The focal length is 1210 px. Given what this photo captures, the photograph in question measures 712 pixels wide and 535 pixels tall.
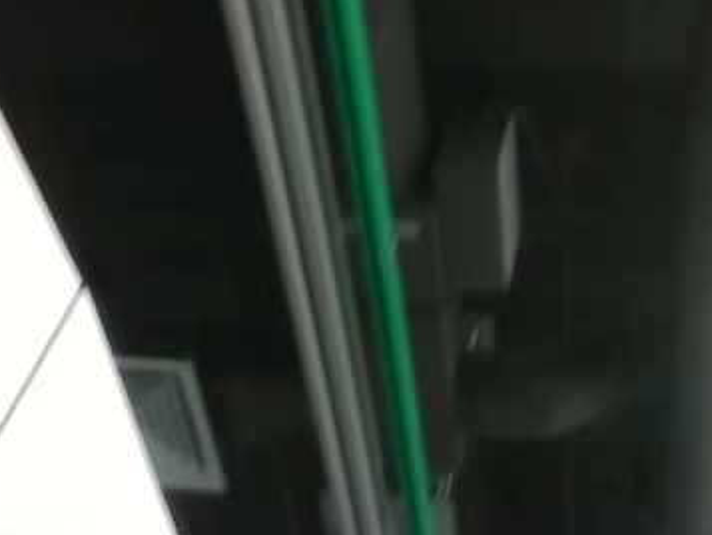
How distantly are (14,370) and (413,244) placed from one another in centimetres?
181.2

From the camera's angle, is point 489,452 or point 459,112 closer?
point 459,112

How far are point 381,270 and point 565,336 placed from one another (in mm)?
671

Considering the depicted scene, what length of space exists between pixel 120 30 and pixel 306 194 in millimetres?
582

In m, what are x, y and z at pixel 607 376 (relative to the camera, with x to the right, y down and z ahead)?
(0.628, 0.273, 3.040)

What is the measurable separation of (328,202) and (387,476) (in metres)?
0.819

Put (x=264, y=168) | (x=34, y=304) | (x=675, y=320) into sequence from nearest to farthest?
(x=34, y=304) → (x=264, y=168) → (x=675, y=320)

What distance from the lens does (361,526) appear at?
2867 millimetres

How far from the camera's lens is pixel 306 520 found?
11.052ft

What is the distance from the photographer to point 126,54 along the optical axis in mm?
2622

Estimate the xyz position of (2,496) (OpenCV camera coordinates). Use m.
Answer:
(-0.244, 0.158, 0.830)

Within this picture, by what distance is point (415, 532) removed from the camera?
3.007m

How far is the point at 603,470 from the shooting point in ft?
10.774

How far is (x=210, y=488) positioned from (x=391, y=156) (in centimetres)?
125.7

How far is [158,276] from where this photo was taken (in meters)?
2.946

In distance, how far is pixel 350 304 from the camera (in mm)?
2578

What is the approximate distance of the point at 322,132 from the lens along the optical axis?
2375 millimetres

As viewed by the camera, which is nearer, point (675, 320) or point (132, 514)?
point (132, 514)

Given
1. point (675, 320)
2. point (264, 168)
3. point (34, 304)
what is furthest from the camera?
point (675, 320)

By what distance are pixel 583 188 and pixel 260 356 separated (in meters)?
0.901

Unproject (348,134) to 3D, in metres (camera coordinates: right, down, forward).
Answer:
(-0.016, -0.255, 2.359)

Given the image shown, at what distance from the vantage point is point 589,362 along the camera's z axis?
3.026 m

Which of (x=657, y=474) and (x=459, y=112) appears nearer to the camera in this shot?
(x=459, y=112)
